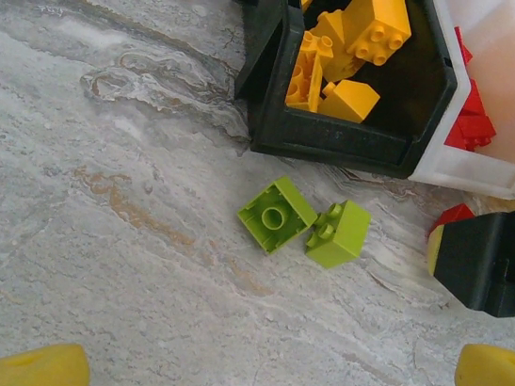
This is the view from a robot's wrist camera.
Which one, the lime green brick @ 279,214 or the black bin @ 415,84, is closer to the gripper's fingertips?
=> the lime green brick
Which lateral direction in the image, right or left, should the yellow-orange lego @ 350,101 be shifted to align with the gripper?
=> left
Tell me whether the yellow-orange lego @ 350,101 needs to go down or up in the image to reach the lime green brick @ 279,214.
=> down
